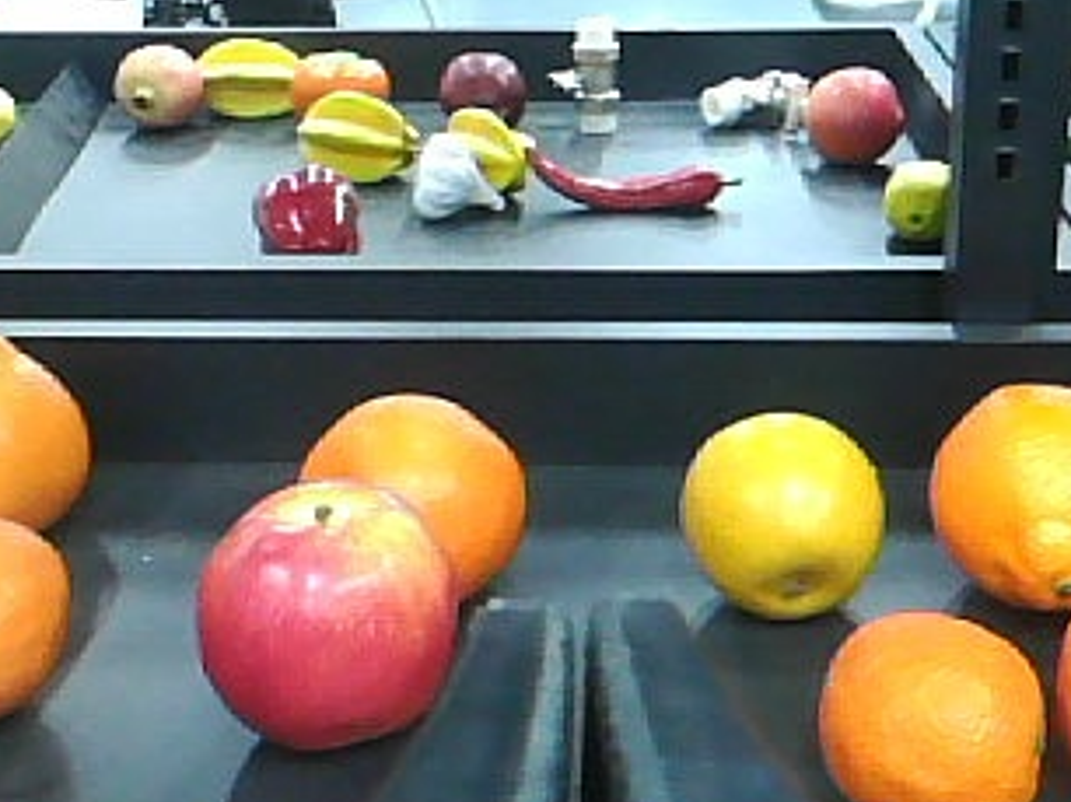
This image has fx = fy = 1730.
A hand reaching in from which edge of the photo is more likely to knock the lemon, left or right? Right
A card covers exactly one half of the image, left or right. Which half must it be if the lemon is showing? Left
